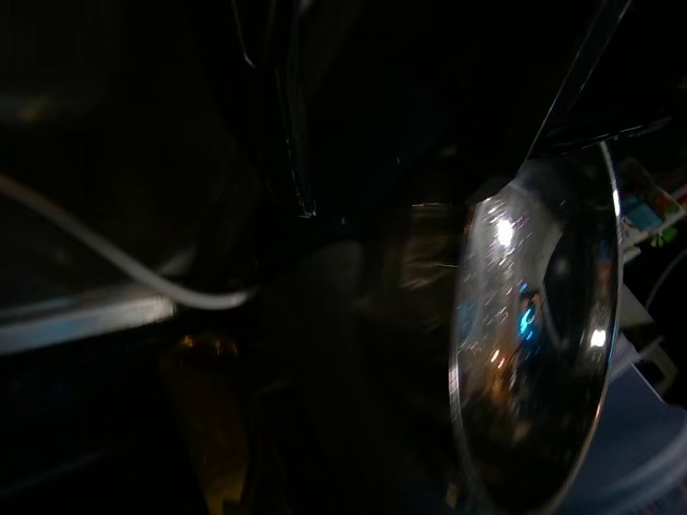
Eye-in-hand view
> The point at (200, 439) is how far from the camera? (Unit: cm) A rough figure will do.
35 cm.
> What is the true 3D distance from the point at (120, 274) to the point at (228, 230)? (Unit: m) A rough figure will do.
0.09 m.
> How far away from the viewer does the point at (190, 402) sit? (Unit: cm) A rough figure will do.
36 cm.
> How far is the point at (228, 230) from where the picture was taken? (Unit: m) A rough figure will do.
0.32 m.
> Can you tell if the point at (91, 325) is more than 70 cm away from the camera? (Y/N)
N.
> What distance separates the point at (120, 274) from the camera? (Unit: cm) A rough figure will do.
32 cm.
